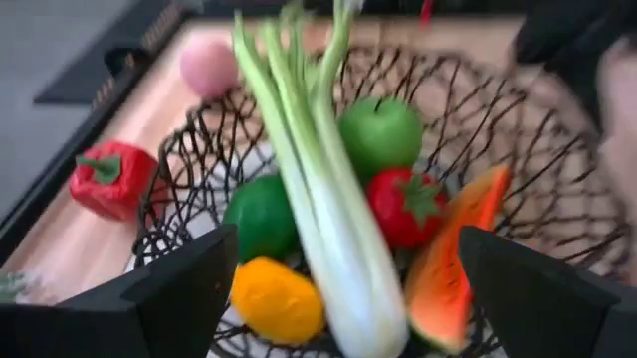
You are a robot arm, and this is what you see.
the round green fruit at (260, 210) forward separation from fingertips along the tool axis:
5 inches
end effector to the green apple axial:
7 inches
L/R of the basket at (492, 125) w.r.t. gripper:
right
forward reach from the jaw tips to the basket:
11 inches
the round green fruit at (260, 210) left-right offset relative to the gripper:
left: 2 inches
